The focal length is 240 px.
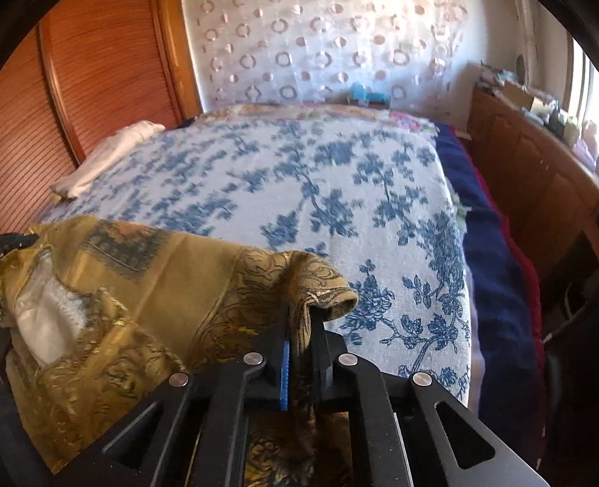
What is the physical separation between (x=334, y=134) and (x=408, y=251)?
0.691 ft

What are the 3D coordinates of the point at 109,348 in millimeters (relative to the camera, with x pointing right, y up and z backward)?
(-103, -56, -90)

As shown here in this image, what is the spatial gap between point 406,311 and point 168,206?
23.8cm

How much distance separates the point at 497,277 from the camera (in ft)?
1.338

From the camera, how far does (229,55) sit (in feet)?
5.158

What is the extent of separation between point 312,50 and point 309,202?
1.946 m

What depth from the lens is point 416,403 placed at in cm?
5.3

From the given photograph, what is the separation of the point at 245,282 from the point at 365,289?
0.072m

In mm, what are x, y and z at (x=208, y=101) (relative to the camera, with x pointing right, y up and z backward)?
(-897, 1404, -1960)

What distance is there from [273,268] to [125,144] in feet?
1.501

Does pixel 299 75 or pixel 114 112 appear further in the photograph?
pixel 299 75

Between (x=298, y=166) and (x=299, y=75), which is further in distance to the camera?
(x=299, y=75)

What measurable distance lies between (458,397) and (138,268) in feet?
0.712

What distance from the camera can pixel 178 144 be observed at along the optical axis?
34.4 cm

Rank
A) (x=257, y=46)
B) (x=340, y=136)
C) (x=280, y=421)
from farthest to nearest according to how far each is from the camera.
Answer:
(x=257, y=46) → (x=340, y=136) → (x=280, y=421)

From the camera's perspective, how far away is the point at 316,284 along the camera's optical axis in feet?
0.364

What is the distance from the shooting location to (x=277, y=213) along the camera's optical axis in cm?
20.0

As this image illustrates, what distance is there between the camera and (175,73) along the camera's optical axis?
1001 millimetres

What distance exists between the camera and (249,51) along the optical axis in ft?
5.001

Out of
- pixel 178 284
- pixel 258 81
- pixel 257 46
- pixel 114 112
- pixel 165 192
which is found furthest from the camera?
pixel 258 81

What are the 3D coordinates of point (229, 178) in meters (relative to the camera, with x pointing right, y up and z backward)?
(-0.075, 0.070, -0.246)

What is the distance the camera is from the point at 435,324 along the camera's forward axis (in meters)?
0.119

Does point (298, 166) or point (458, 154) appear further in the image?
point (458, 154)
